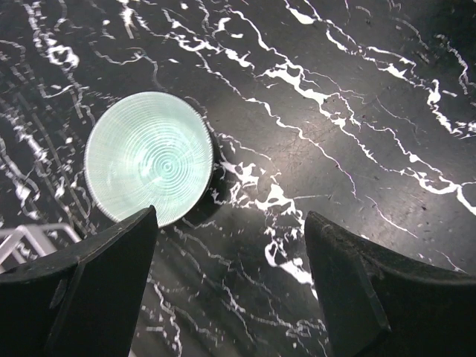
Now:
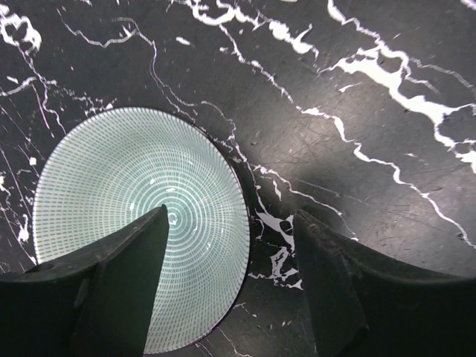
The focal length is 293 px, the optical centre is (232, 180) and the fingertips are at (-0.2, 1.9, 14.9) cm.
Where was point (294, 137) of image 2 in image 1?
[241, 116]
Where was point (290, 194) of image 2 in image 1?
[240, 149]
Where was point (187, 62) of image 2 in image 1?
[176, 73]
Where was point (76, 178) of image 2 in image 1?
[107, 142]
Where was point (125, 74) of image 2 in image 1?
[136, 81]
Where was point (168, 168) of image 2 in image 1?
[165, 134]
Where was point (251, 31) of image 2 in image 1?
[215, 55]
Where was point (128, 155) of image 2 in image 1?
[140, 126]
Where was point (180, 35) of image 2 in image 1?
[171, 57]
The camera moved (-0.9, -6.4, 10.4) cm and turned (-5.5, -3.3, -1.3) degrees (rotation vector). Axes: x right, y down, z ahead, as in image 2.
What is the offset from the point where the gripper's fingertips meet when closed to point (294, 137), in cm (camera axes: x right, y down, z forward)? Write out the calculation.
Match in image 1: (241, 116)
Lens distortion: small
Without the rotation = (241, 116) rotated by (5.5, 3.3, 1.3) degrees = (260, 86)
Disparity in y = 86 - 137 = -51 px
Pixels from centre = 86 - 180 = -94 px
Depth = (focal length * move down - pixels from centre * move ahead) / disparity = (293 * (-6.4) - (-94) * 10.4) / (-51) = (-1875.2 - (-977.6)) / (-51) = -897.6 / (-51) = 17.6 cm
Right of the camera = (x - centre x) * depth / focal length = (294 - 232) * 17.6 / 293 = 3.7 cm
Down from the camera = (y - centre y) * depth / focal length = (137 - 180) * 17.6 / 293 = -2.6 cm
Offset = (right, down, depth) - fingertips = (3.7, -2.6, 17.6) - (-0.2, 1.9, 14.9) = (3.9, -4.5, 2.7) cm
Between the fingers? no
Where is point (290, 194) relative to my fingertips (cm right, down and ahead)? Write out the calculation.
Match in image 1: (240, 149)
Lens distortion: small
Without the rotation = (240, 149) rotated by (5.5, 3.3, 1.3) degrees = (258, 120)
Disparity in y = 120 - 194 = -74 px
Pixels from centre = 120 - 180 = -60 px
Depth = (focal length * move down - pixels from centre * move ahead) / disparity = (293 * (-6.4) - (-60) * 10.4) / (-74) = (-1875.2 - (-624)) / (-74) = -1251.2 / (-74) = 16.9 cm
Right of the camera = (x - centre x) * depth / focal length = (290 - 232) * 16.9 / 293 = 3.3 cm
Down from the camera = (y - centre y) * depth / focal length = (194 - 180) * 16.9 / 293 = 0.8 cm
Offset = (right, down, depth) - fingertips = (3.3, 0.8, 16.9) - (-0.2, 1.9, 14.9) = (3.5, -1.1, 2.0) cm
Between the fingers? no
